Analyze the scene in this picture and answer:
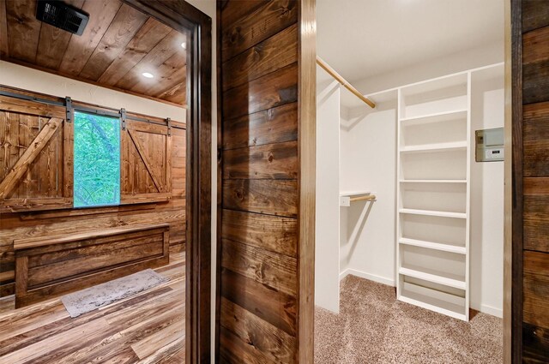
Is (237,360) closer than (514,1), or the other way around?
(514,1)

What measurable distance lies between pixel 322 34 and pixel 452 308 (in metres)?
2.93

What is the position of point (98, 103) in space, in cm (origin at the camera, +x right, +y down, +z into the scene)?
(-237, -106, 306)

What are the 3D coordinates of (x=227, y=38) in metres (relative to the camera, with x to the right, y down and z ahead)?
(-0.27, -0.83, 1.32)

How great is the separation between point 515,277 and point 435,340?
1610 millimetres

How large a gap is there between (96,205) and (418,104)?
165 inches

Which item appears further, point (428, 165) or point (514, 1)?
point (428, 165)

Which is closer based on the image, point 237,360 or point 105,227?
point 237,360

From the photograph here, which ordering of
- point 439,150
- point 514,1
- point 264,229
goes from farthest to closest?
point 439,150 → point 264,229 → point 514,1

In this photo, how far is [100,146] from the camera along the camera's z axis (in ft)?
10.2

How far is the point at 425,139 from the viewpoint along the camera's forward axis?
99.5 inches

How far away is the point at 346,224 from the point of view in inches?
119

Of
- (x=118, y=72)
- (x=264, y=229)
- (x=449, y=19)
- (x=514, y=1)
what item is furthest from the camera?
(x=118, y=72)

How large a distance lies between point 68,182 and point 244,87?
2916 mm

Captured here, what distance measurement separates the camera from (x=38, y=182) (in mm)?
2631

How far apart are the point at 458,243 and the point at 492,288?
17.7 inches

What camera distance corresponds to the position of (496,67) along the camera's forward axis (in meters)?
1.96

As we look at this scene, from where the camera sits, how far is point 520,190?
0.65 metres

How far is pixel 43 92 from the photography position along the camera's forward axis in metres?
2.66

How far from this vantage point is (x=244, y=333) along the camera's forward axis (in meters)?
1.20

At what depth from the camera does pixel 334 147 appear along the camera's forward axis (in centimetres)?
217

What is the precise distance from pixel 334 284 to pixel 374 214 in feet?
3.65

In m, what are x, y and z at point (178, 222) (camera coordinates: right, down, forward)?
(-1.67, 0.70, 3.97)
